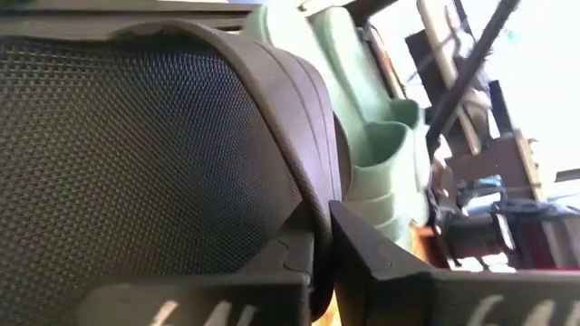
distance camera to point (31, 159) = 92mm
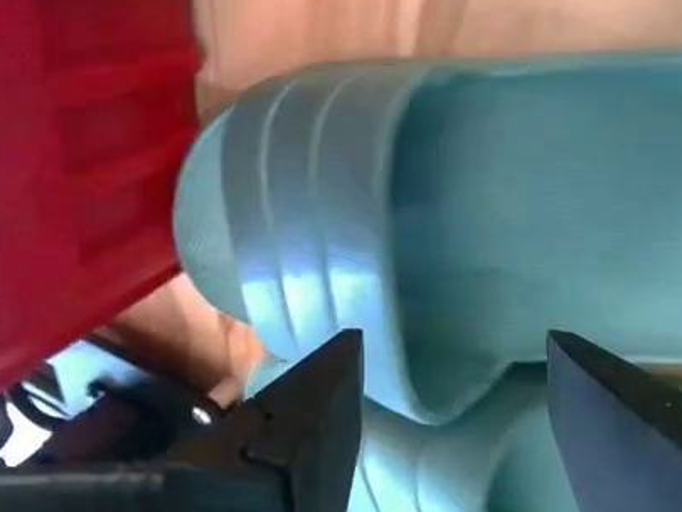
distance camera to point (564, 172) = 152mm
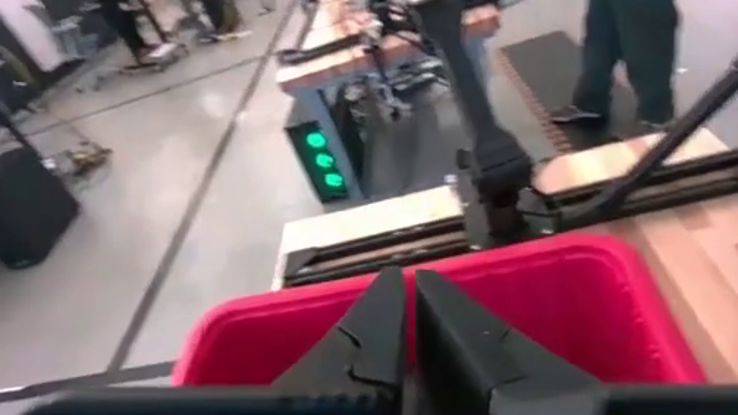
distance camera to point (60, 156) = 4258mm
